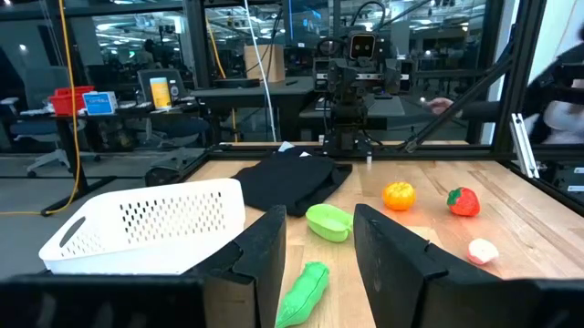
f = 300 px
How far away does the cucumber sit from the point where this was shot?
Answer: 292 mm
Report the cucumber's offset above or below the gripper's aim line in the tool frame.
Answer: 161 mm down
